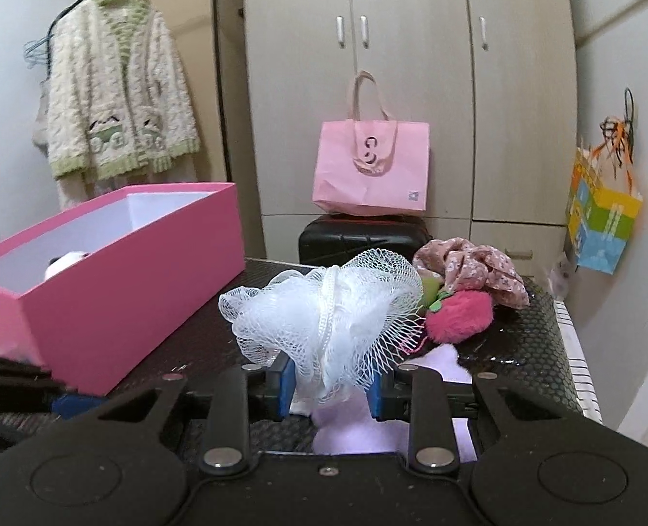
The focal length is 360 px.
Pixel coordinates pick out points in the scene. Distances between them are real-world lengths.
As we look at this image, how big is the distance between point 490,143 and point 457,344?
89.5 centimetres

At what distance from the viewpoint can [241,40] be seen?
1238 mm

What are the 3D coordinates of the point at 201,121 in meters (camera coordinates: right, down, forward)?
(-0.473, -0.551, 1.264)

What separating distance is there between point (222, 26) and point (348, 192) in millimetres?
855

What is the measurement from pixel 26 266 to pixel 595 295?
1187 mm

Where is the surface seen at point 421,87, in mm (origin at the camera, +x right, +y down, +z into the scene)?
(285, -523, 949)

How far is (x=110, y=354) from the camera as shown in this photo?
0.250 metres

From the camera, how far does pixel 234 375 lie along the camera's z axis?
3.91 inches

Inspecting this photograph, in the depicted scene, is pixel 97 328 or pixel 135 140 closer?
pixel 97 328

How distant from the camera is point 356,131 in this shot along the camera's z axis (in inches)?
38.83

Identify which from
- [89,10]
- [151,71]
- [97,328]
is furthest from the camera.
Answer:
[151,71]

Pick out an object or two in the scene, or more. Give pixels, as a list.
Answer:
- white mesh bath pouf (329,312)

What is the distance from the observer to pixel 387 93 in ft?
3.218

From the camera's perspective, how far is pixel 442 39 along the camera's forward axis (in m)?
0.872

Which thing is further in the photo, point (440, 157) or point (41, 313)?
point (440, 157)

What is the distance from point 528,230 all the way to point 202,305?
1.050 metres

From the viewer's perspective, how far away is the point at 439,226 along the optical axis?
110.8cm

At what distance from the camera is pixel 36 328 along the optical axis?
0.595 feet
